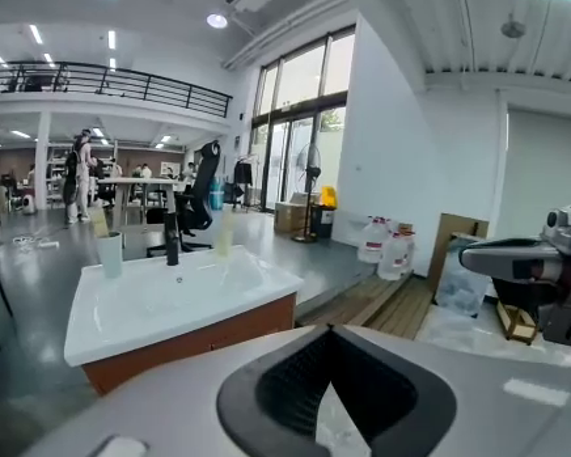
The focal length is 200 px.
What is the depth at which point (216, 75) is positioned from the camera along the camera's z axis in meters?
5.26

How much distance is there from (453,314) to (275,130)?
5118mm

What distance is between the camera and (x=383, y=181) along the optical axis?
254.8 cm

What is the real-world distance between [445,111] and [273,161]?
12.679 ft

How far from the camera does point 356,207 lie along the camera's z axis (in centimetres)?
289.1

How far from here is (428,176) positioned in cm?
206.1

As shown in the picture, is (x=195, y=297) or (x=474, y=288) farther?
(x=474, y=288)

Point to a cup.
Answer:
(109, 254)

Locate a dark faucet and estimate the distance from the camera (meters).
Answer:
(170, 241), 0.629 meters

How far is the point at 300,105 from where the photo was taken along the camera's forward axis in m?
3.98

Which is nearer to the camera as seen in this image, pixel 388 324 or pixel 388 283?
pixel 388 324

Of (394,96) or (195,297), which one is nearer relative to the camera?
(195,297)

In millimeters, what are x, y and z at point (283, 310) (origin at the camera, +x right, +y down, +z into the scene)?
(-11, 249, 576)

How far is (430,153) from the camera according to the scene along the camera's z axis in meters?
2.02

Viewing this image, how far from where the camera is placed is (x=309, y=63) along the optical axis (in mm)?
3830

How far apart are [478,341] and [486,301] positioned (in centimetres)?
94.8

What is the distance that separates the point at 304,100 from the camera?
12.982 ft

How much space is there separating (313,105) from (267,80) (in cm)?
238.6

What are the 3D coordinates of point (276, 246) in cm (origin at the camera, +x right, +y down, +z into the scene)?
(-11.2, 23.4, 255.1)
